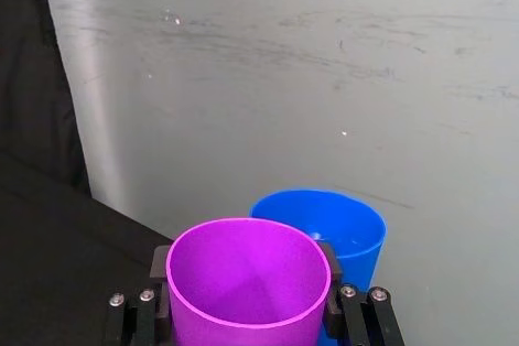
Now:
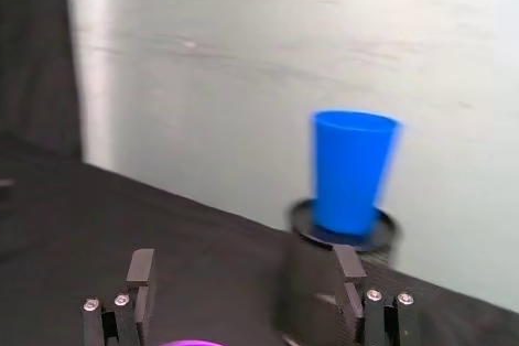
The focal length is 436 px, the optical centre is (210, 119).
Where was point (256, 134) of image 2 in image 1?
[257, 125]
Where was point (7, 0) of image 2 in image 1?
out of view
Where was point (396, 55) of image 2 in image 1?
[420, 31]
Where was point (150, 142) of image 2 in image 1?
[148, 130]
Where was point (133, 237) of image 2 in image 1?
[75, 302]
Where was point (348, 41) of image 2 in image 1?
[359, 14]
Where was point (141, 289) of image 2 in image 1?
on the gripper
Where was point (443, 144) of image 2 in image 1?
[483, 144]
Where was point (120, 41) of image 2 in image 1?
[106, 19]
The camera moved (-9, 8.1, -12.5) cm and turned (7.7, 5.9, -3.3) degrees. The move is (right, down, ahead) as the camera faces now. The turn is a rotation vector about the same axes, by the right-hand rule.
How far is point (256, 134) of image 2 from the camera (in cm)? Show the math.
In image 1: (257, 125)
Lens distortion: small
Corrected for the turn = (257, 125) rotated by (-7.7, -5.9, 3.3) degrees = (210, 185)
Disparity in y = 185 - 134 = 51 px
Pixels from centre = 185 - 119 = 66 px
Depth = (focal length * move down - pixels from centre * move ahead) / disparity = (436 * 8.1 - 66 * (-12.5)) / 51 = (3531.6 - (-825)) / 51 = 4356.6 / 51 = 85.4 cm
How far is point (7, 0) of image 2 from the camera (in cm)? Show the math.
In image 1: out of view, so can't triangulate
Estimated depth ~ 87.7 cm
